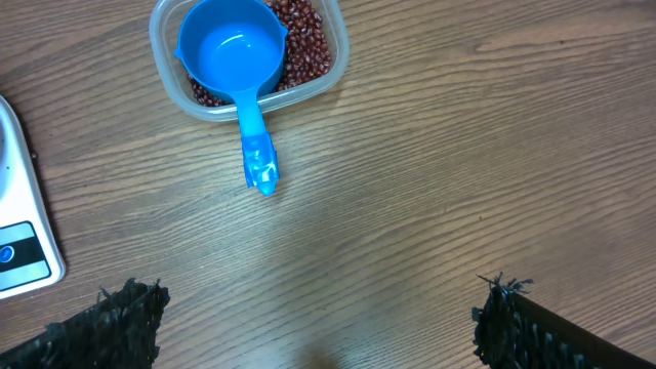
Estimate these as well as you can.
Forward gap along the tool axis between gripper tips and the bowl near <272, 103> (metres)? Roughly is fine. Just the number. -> 0.22
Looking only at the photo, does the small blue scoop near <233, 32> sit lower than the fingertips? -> No
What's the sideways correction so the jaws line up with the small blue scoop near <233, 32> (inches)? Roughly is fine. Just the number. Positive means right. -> -4
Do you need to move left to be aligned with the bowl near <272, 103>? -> Yes
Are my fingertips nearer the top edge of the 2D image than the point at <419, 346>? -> Yes
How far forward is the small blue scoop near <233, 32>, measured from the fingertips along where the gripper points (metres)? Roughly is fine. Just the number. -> 0.28
